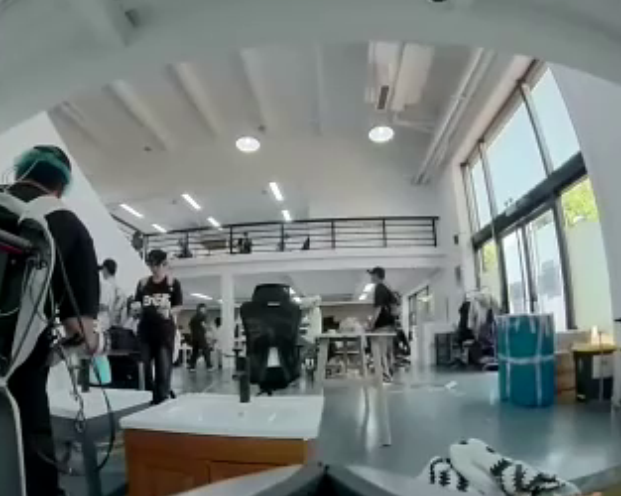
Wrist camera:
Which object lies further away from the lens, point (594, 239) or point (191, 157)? Point (191, 157) is farther.
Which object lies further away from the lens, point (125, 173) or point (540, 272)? Point (125, 173) is farther.
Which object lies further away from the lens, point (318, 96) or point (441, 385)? Point (318, 96) is farther.
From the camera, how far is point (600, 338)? Estimated at 2.39 m.
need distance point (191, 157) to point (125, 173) It comes to 1.85 m.
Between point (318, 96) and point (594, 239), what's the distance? It comes to 5.56 m.
